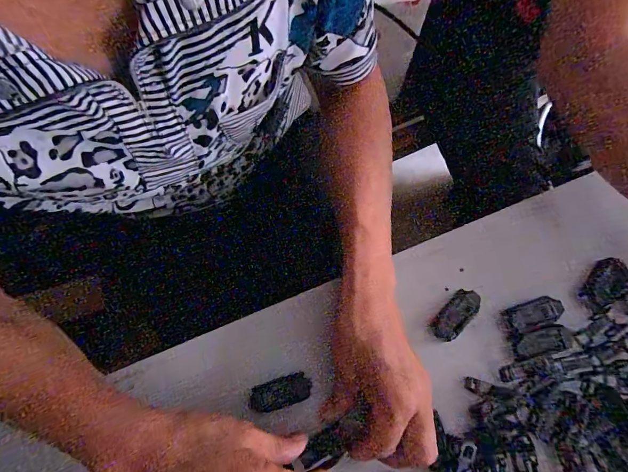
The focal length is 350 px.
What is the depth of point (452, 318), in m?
0.30
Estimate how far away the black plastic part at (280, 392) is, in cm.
29.4
